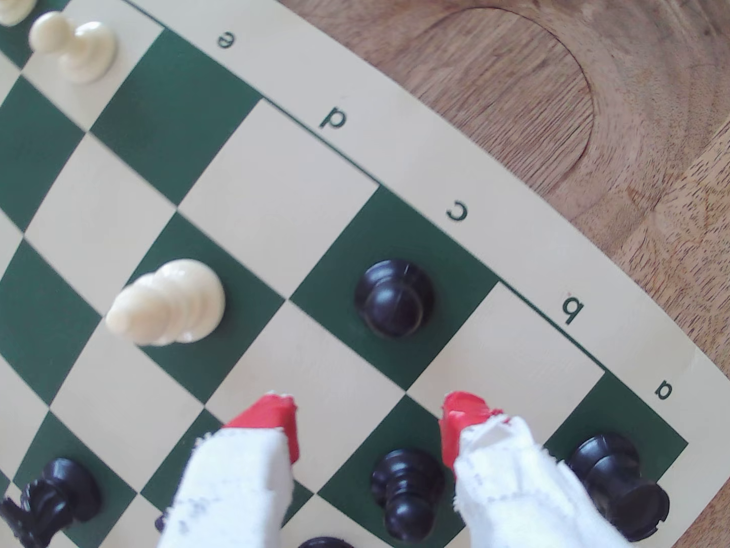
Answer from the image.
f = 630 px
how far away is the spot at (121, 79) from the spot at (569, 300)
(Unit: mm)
130 mm
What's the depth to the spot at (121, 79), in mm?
149 mm
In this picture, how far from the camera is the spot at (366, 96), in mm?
146 mm
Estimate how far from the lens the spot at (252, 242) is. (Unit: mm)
150 mm
